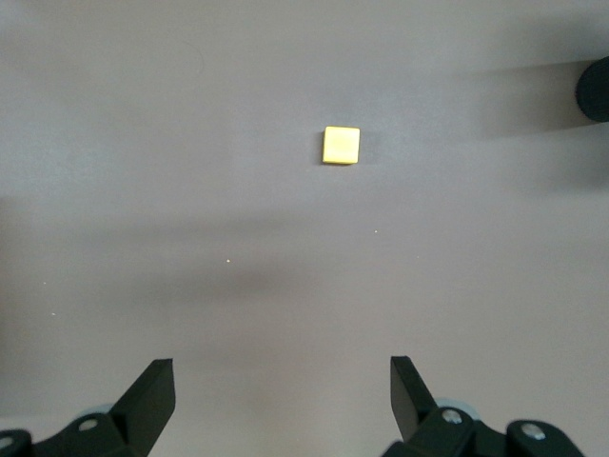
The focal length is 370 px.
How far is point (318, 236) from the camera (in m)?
0.60
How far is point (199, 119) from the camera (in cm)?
57.2
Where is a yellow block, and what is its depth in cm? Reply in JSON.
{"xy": [341, 140], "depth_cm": 52.8}
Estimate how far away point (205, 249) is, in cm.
60.4
